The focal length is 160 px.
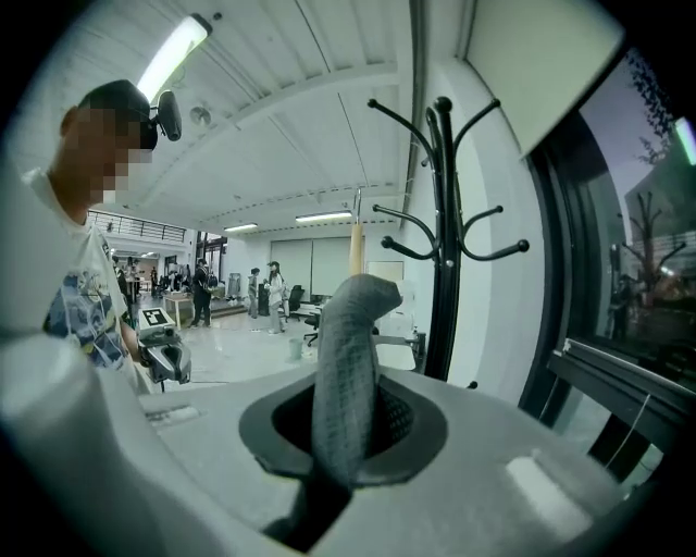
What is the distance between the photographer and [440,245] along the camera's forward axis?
0.895 feet

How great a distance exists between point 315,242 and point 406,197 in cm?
267.2

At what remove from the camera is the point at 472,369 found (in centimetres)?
42.5

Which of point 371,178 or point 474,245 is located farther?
point 371,178

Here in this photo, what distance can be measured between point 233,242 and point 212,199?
245.0cm

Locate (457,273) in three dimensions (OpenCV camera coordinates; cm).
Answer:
(19.6, -0.7, 26.8)

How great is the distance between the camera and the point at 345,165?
2.08 meters

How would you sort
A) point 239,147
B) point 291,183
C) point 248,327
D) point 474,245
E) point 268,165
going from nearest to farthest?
1. point 474,245
2. point 239,147
3. point 268,165
4. point 291,183
5. point 248,327

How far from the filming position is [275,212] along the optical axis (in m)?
3.43

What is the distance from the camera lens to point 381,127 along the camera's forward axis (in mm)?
1360

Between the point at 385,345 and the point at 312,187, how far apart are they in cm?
274.4

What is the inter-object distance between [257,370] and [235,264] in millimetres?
4189

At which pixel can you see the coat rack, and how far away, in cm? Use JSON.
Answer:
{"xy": [442, 239], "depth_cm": 27.2}

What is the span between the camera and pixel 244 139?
1.38 metres

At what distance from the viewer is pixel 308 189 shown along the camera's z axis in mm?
2738

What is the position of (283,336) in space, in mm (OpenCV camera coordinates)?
(-1378, 1229, 3163)

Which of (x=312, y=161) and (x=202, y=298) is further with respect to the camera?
(x=202, y=298)

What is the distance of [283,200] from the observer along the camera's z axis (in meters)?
3.12
